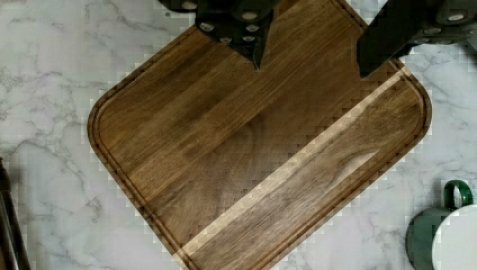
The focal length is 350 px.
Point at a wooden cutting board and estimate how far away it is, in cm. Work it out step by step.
Position in the image: (239, 149)
Edge pixels: (183, 32), (332, 214)
Size in the image = √((332 − 183)² + (214 − 32)²) = 235 px
Actual size ≈ 32.1 cm
Depth = focal length × actual size / size in the image = 350 × 32.1 / 235 = 47.8 cm
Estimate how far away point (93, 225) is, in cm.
46.3
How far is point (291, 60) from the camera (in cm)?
47.9
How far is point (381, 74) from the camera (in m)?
0.478
